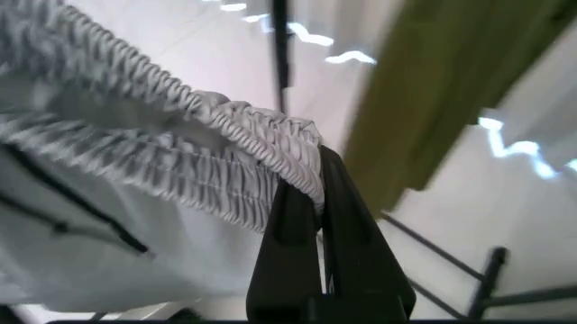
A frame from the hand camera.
<question>Can you tell how far the surface at x=476, y=191 is from the camera, in centimeters?</question>
<answer>Depth: 103.8 cm.</answer>
<question>What's the depth of the surface at x=508, y=208 in this frame, in centimeters?</question>
<answer>Maybe 101.1 cm.</answer>
<question>The surface at x=425, y=208 is how far from the camera, in centimeters?</question>
<answer>I'd say 101.1 cm.</answer>
<question>What distance separates the surface at x=495, y=126 from the camera, in centimeters?</question>
<answer>Estimated at 112.2 cm.</answer>
